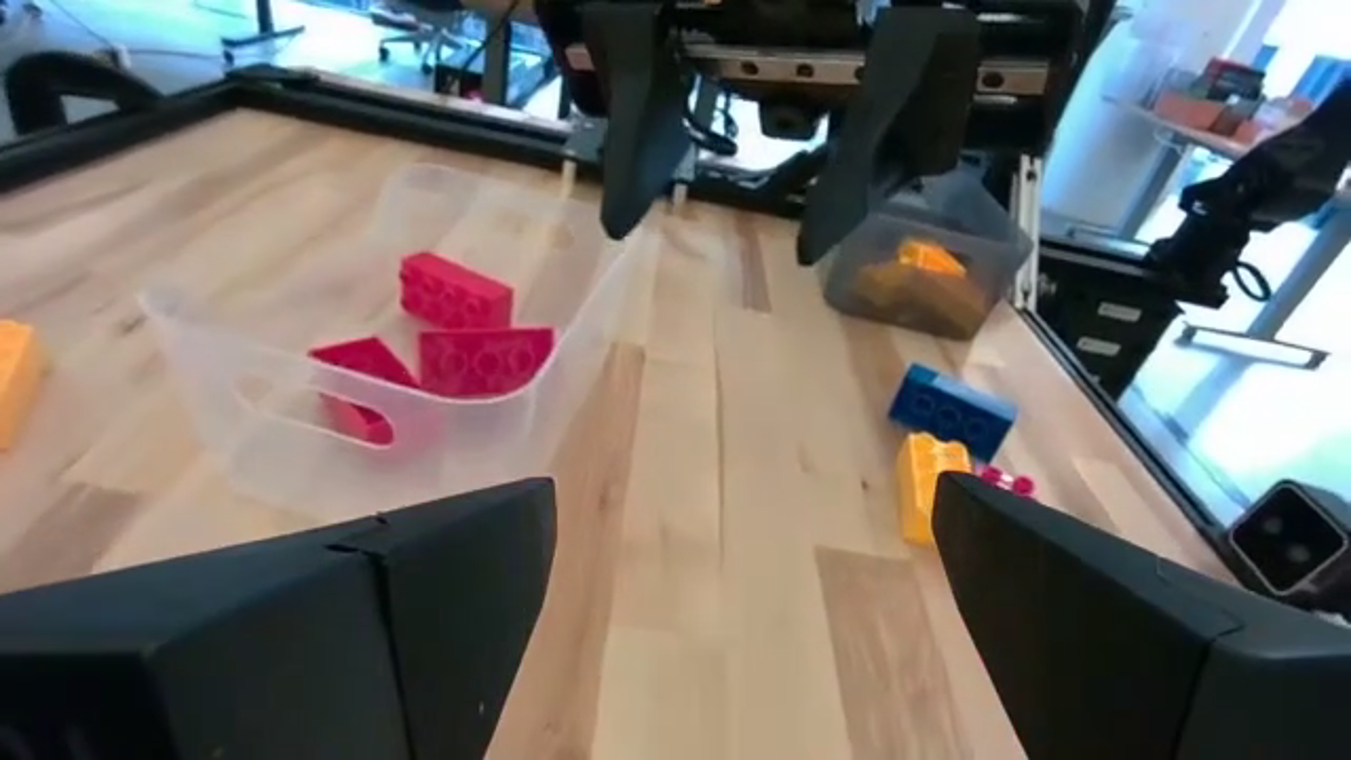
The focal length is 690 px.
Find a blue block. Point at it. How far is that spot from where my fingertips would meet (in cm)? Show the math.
Where the fingertips would meet: at (746, 506), depth ≈ 11.0 cm
Blue block: at (940, 408), depth ≈ 39.5 cm
Forward = object depth - fingertip depth = 39.5 - 11.0 = 28.5 cm
Right of the fingertips ≈ 13.9 cm
Down from the fingertips ≈ -0.6 cm
Distance = √(forward² + right² + down²) = √(28.5² + 13.9² + (-0.6)²) = 31.7 cm
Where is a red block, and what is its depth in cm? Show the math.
Pixel: (452, 296)
Edges: (399, 275), (510, 321)
Apparent span = √((510 - 399)² + (321 - 275)²) = 120 px
True span ≈ 7.0 cm
Depth = focal length × true span / apparent span = 690 × 7.0 / 120 = 40.2 cm
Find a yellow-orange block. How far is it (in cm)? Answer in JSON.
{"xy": [931, 454], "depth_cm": 35.3}
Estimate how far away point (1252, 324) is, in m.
3.130
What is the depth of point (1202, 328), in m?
3.123
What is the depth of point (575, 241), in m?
0.536
